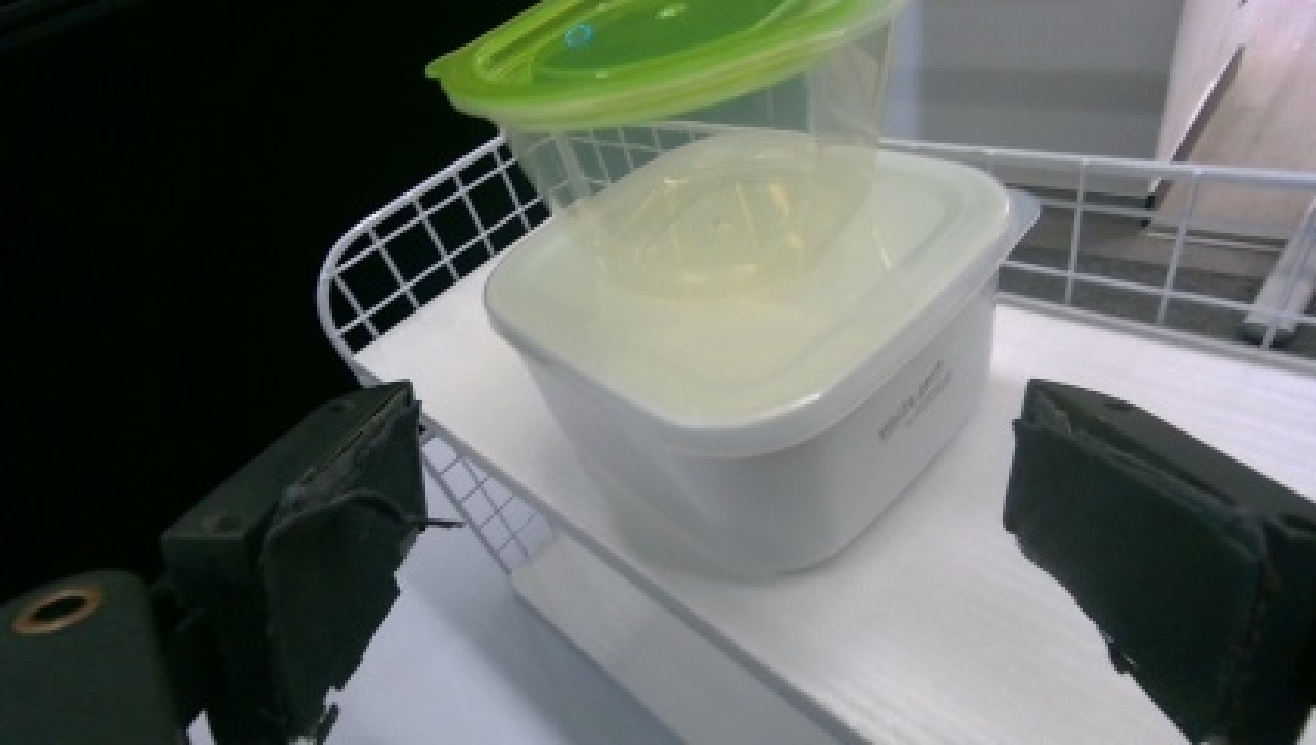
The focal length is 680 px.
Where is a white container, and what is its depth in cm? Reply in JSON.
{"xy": [761, 398], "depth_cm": 13.5}
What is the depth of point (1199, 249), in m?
1.40
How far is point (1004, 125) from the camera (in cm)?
155.2
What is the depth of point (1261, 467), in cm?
16.4
